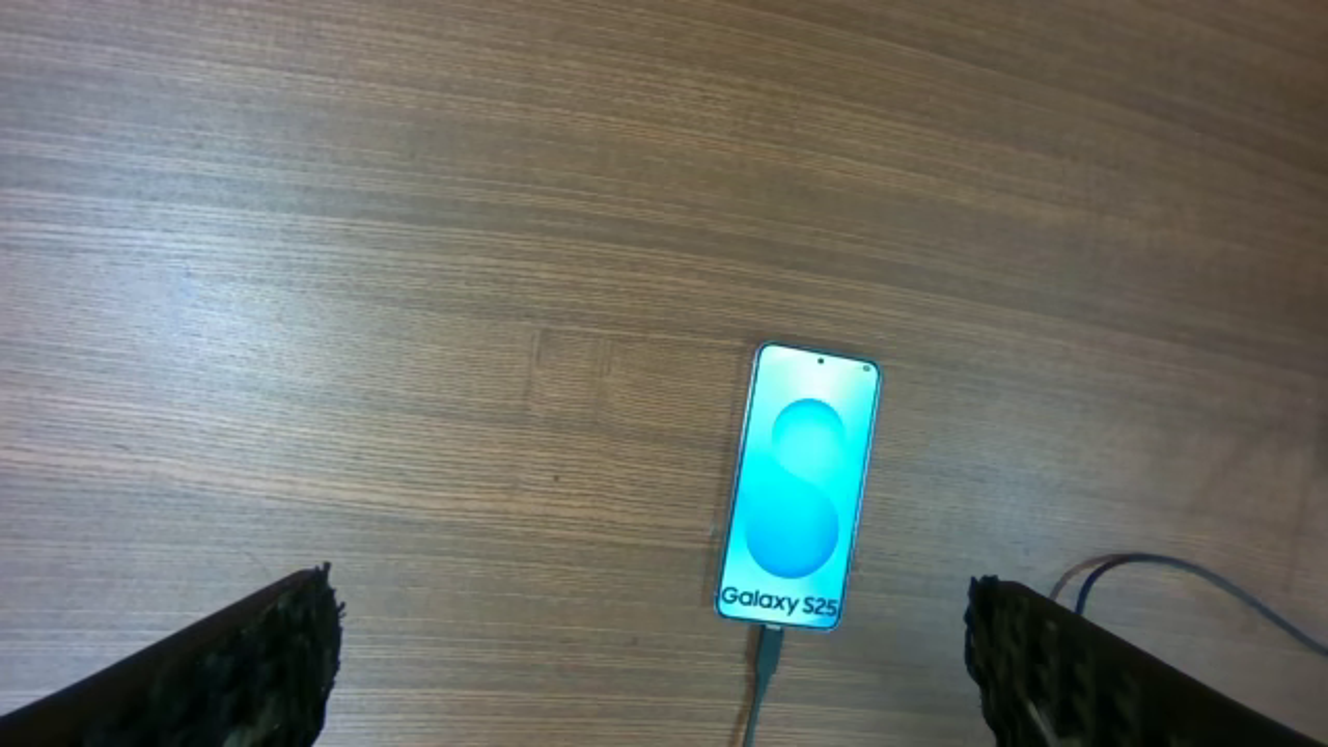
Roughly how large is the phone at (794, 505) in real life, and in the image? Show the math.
Physical size ~ 14.5 cm
Edges: (775, 624), (821, 352)
Apparent size = sqrt((821 - 775)**2 + (624 - 352)**2) = 276 px
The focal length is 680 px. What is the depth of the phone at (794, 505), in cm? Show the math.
Distance = focal length * physical size / apparent size = 680 * 14.5 / 276 = 35.7 cm
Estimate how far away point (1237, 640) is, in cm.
41.1
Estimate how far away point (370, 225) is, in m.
0.328
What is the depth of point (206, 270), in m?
0.316
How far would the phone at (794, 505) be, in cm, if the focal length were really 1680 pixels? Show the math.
Distance = focal length * physical size / apparent size = 1680 * 14.5 / 276 = 88.3 cm
